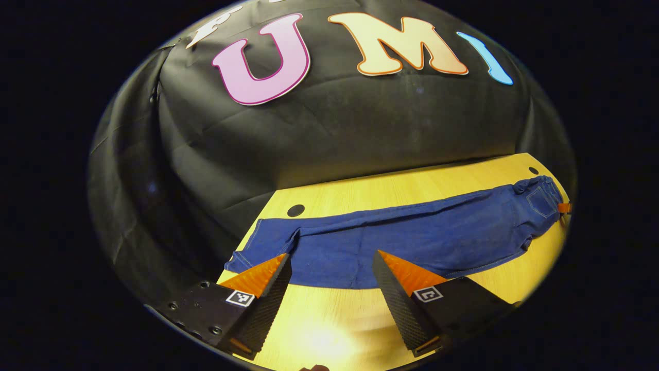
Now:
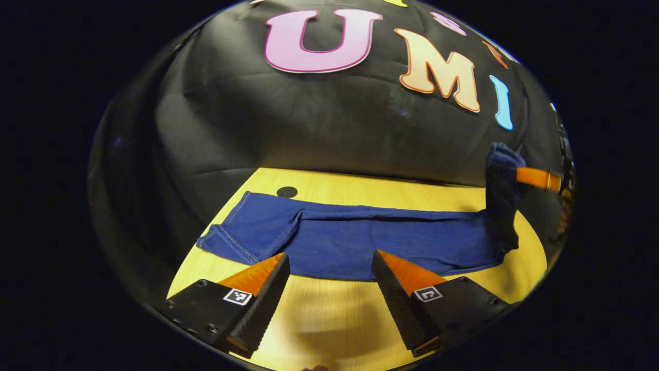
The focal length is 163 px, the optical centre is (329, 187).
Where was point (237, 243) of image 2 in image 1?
[250, 264]
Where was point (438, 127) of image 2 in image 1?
[427, 103]
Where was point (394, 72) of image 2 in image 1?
[349, 66]
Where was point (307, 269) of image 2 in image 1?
[299, 279]
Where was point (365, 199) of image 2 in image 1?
[367, 204]
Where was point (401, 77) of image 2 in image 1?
[359, 67]
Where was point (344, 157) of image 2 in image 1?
[342, 165]
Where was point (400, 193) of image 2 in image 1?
[406, 189]
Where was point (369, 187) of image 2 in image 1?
[373, 189]
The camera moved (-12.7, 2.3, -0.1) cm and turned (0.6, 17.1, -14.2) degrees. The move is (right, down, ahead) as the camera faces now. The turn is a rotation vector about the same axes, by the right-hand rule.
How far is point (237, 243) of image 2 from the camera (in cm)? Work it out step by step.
In image 1: (250, 264)
Lens distortion: too large to triangulate
Depth by eye ≈ 20.8 cm
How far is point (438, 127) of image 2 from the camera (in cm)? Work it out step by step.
In image 1: (427, 103)
Lens distortion: too large to triangulate
Depth by eye ≈ 36.5 cm
